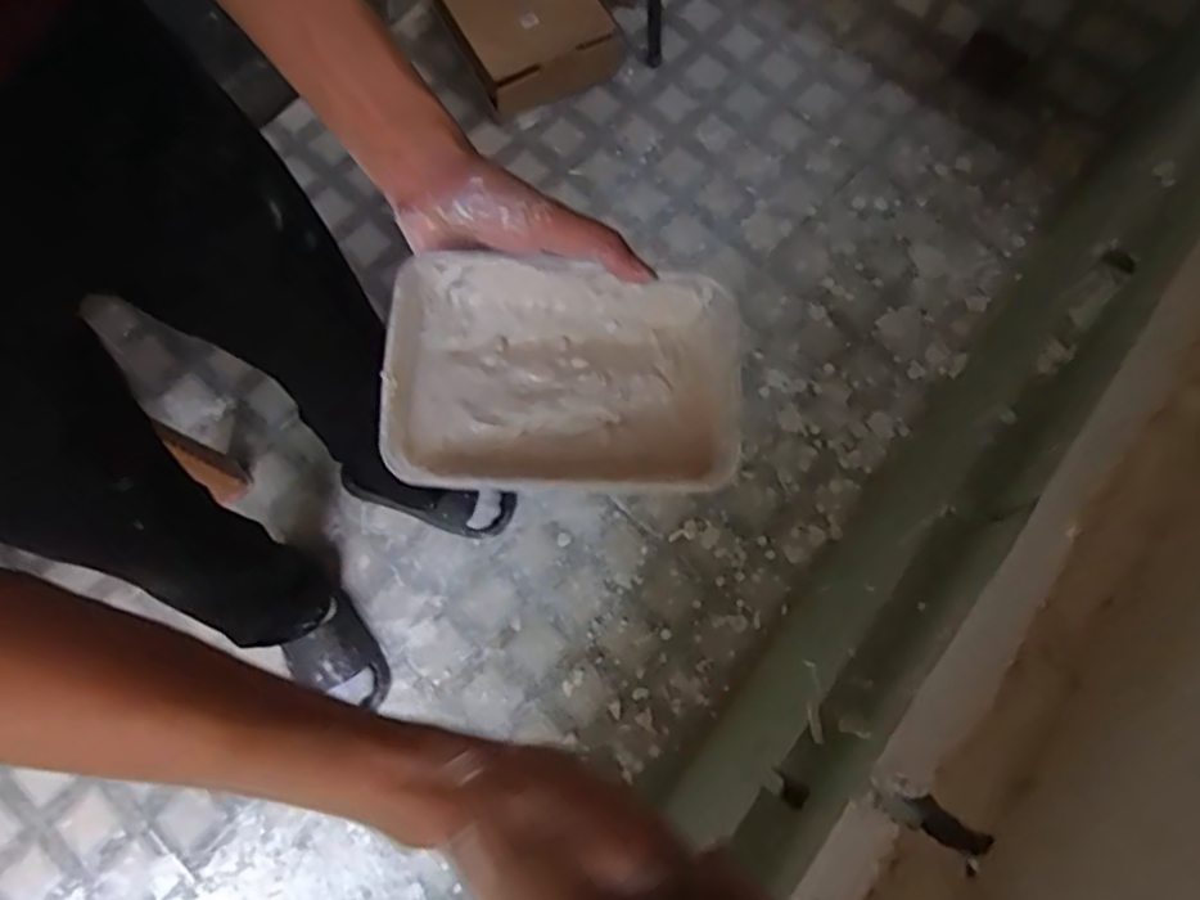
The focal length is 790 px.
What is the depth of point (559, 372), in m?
0.36
